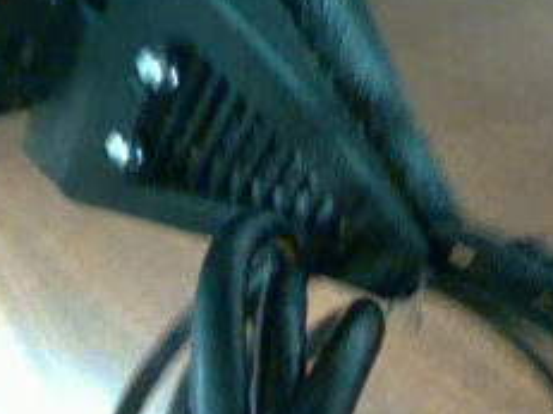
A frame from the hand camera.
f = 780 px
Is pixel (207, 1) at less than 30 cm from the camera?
Yes
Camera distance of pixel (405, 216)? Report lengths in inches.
5.7
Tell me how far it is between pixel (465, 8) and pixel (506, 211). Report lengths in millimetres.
239
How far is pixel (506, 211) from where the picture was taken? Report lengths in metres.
0.513
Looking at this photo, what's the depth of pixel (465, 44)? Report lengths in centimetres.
64.2
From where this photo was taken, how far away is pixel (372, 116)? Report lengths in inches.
6.3
